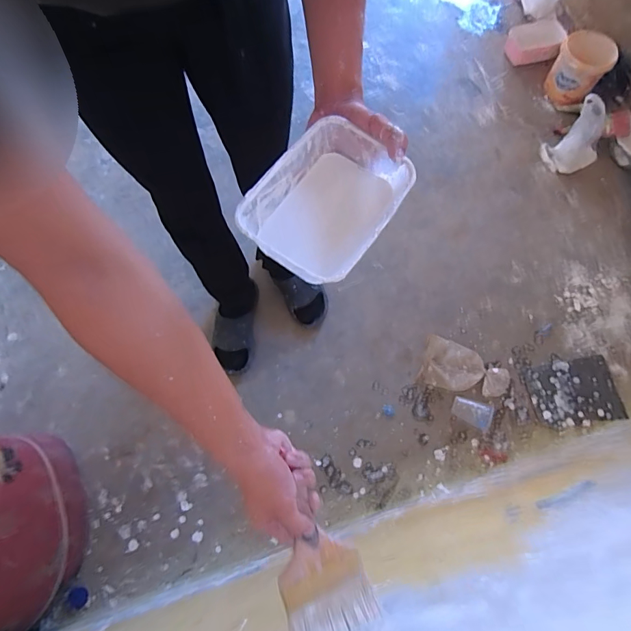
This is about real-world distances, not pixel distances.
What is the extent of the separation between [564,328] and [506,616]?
936 millimetres

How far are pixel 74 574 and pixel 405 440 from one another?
2.711 feet

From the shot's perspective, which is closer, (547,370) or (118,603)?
(118,603)

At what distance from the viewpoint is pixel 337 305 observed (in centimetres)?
115.3

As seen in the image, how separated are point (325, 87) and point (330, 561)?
531 mm

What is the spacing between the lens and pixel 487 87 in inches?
52.76

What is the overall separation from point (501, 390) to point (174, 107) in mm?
995

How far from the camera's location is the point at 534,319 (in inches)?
44.22

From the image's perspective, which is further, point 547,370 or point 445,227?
point 445,227

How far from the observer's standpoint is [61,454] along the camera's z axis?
1.022 m

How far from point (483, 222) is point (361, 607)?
1085 mm

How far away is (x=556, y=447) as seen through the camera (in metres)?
1.030

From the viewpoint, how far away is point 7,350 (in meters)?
1.153

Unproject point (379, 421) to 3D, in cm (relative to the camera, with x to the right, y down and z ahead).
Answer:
(17.3, 27.0, 106.0)

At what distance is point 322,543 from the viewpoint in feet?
1.551

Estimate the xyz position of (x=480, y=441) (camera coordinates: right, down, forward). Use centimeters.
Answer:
(42.8, 31.3, 103.2)

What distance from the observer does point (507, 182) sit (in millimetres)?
1231

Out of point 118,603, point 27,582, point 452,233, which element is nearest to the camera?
point 27,582

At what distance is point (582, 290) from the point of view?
1.142 metres

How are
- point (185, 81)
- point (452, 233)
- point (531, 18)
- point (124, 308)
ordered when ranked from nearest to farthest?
point (124, 308) → point (185, 81) → point (452, 233) → point (531, 18)

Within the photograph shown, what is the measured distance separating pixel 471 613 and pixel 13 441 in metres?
0.974

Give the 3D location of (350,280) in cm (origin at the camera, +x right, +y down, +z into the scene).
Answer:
(10.7, -10.9, 116.4)

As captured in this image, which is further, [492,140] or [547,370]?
[492,140]
